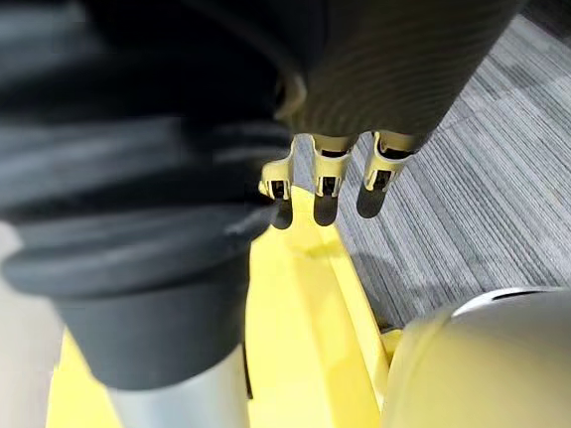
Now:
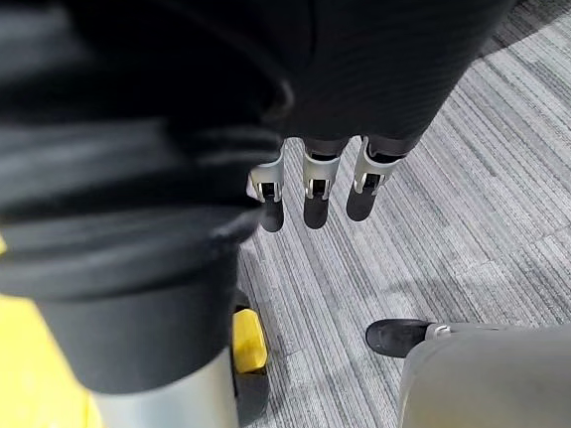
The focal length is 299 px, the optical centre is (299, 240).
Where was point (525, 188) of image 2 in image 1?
out of view
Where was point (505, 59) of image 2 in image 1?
out of view
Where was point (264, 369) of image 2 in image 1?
hidden
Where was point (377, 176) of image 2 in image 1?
on the gripper
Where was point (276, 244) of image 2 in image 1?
[418, 251]
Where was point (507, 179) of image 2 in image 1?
out of view
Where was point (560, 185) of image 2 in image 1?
out of view
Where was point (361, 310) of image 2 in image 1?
hidden
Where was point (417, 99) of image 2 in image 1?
on the gripper
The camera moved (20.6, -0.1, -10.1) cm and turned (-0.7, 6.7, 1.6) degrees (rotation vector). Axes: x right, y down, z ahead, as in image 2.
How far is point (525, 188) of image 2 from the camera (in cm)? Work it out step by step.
In image 1: out of view, so can't triangulate
Depth ≈ 53.3 cm
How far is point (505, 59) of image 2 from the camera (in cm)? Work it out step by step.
In image 1: out of view, so can't triangulate
Depth ≈ 61.5 cm
